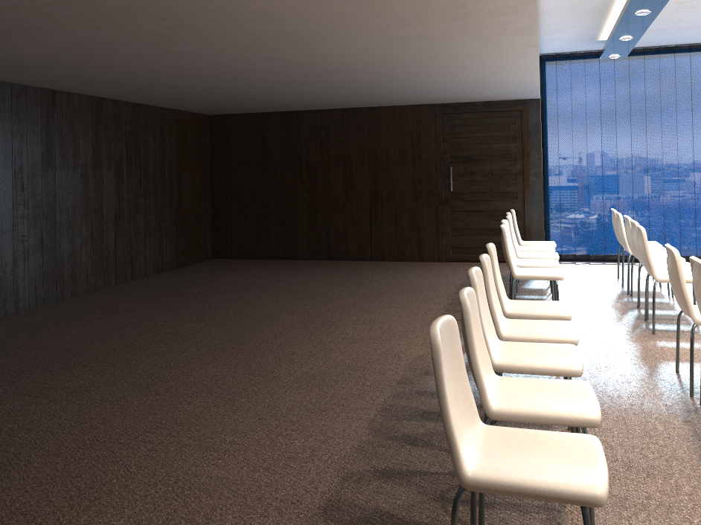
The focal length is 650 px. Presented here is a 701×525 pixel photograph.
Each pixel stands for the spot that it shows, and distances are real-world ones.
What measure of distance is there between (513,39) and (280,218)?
6.39 metres

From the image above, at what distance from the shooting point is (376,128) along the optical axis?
10164 mm

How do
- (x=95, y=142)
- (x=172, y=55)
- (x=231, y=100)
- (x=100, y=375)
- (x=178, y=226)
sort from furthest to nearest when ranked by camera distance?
(x=178, y=226)
(x=231, y=100)
(x=95, y=142)
(x=172, y=55)
(x=100, y=375)

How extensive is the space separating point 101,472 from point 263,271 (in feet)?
21.2

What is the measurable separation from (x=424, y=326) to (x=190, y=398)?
96.1 inches

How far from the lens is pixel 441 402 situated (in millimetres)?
2135

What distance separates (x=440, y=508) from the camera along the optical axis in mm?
2921

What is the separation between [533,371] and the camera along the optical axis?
323 centimetres

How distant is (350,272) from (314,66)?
12.6ft

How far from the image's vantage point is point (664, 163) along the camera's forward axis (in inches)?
365

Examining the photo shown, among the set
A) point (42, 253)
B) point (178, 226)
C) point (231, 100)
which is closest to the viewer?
point (42, 253)

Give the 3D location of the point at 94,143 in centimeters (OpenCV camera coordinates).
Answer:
(-324, -151, 817)

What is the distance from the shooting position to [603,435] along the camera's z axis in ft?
11.8

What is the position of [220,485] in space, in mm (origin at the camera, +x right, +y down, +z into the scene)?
(-592, 1002, 3179)

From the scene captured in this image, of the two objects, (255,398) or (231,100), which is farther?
(231,100)

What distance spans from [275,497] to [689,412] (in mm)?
2425

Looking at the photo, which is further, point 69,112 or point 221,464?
point 69,112

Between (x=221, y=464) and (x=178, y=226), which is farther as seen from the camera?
(x=178, y=226)

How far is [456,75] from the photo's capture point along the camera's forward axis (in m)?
6.93

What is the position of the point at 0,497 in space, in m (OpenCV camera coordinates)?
(-1.56, 1.03, 3.12)

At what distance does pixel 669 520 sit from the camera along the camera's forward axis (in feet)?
9.12

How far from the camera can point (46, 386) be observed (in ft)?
15.3

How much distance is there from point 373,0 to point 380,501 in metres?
2.70
